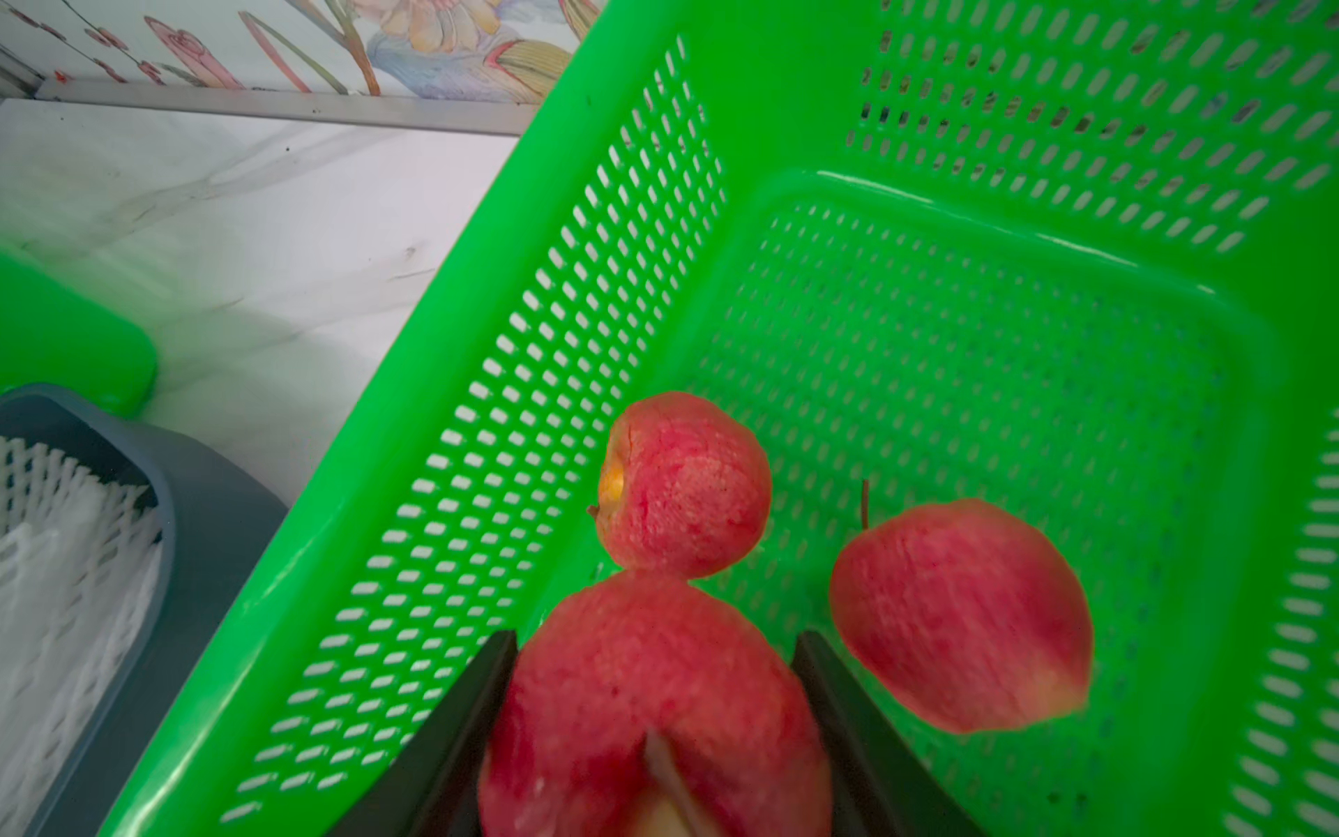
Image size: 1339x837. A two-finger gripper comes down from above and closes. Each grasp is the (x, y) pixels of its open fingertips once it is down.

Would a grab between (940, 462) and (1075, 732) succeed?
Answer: Yes

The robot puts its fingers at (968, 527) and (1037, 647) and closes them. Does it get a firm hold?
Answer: No

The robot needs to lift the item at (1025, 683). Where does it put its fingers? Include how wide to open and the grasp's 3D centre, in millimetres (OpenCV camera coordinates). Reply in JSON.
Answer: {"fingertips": [[919, 757], [950, 463]], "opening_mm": 76, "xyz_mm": [81, 53, 135]}

